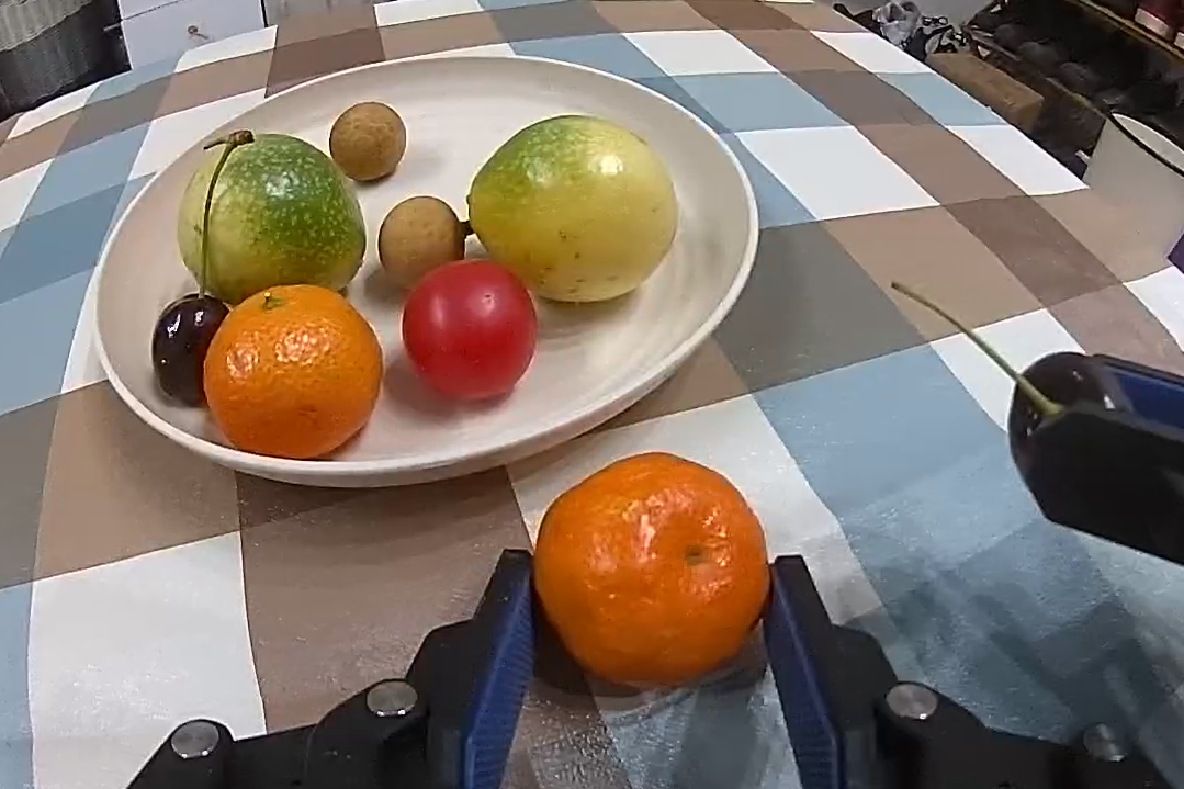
Query: Would pushing the small brownish fruit seen at (x=368, y=141) away from the tangerine seen at (x=654, y=552) send it rightward in this image?
Result: no
Query: Would the left-right distance between the small brownish fruit seen at (x=368, y=141) and the tangerine seen at (x=654, y=552) start shrinking if the small brownish fruit seen at (x=368, y=141) rolled toward the left of the picture?
Result: no
Query: After turning the picture upside down, would the small brownish fruit seen at (x=368, y=141) end up nearer the bottom edge than the tangerine seen at (x=654, y=552)?
Result: yes
Query: Would it be incorrect to say the small brownish fruit seen at (x=368, y=141) sits farther from the lens than the tangerine seen at (x=654, y=552)?
Result: no
Query: Which wording, farther from or closer to, turns 'the tangerine seen at (x=654, y=552) is ___ the lens than the small brownish fruit seen at (x=368, y=141)' into a correct statement?
Result: closer to
